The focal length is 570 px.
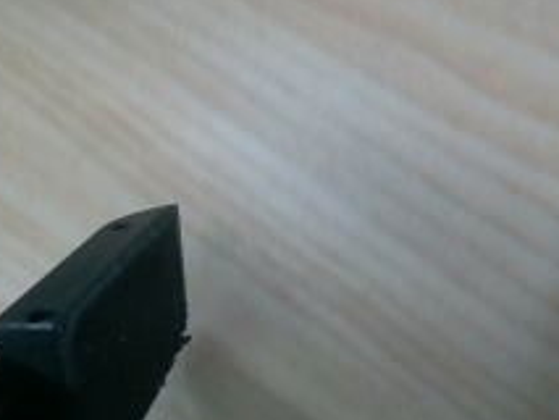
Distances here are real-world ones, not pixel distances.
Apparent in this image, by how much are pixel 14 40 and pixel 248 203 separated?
8.0 cm

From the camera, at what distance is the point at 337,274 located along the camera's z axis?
11.3cm

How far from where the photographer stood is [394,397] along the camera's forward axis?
101mm

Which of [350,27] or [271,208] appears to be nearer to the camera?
[271,208]

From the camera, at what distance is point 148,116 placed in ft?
0.45

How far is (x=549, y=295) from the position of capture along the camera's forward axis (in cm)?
10.6

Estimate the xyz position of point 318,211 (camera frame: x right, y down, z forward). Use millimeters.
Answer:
(9, 0, 120)

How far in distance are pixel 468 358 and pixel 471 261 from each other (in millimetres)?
20

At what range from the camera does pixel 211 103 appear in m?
0.14

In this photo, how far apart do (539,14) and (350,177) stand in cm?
6.8

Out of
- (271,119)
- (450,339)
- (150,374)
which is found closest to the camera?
(150,374)

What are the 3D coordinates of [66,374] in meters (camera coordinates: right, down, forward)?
(-0.023, 0.018, 0.064)

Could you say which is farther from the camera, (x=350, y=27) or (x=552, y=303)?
(x=350, y=27)

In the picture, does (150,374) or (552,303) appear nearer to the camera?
(150,374)

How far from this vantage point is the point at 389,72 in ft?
0.45

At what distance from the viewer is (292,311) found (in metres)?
0.11

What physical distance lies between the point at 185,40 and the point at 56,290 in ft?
0.31

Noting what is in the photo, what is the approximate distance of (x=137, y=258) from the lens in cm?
7.9

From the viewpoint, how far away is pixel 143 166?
0.431 feet

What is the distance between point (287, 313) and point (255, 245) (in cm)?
1.6

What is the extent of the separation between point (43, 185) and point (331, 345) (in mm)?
73

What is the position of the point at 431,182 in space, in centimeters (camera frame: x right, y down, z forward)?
(3.3, -0.6, 12.0)

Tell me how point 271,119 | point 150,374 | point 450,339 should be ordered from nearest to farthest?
point 150,374 < point 450,339 < point 271,119
